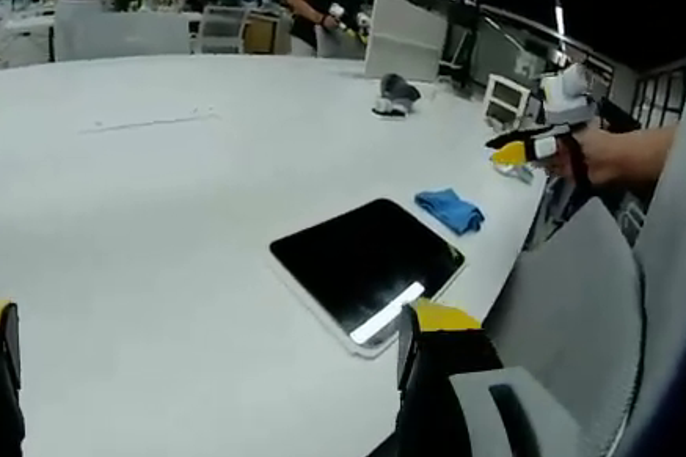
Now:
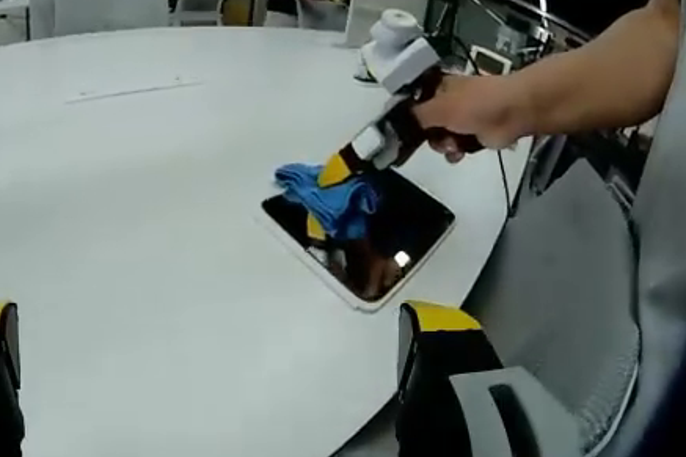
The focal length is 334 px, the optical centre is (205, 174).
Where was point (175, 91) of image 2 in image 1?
[193, 124]
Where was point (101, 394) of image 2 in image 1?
[104, 424]
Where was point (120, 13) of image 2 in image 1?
[142, 36]
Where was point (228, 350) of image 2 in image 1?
[229, 390]
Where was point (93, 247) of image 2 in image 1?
[105, 282]
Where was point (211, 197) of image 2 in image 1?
[222, 236]
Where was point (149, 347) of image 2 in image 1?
[153, 383]
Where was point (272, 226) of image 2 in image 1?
[279, 270]
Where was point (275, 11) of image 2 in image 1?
[297, 37]
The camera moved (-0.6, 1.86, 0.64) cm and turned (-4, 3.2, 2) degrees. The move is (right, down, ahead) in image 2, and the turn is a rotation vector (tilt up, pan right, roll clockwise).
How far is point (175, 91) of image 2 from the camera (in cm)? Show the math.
In image 1: (193, 124)
Lens distortion: small
Without the rotation = (193, 124) rotated by (4, -3.2, -2) degrees = (172, 100)
Disparity in y = 100 − 91 = 9 px, too small to triangulate
Estimated depth ≈ 64.4 cm
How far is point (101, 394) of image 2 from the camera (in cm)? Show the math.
In image 1: (104, 424)
Lens distortion: too large to triangulate
Estimated depth ≈ 18.3 cm
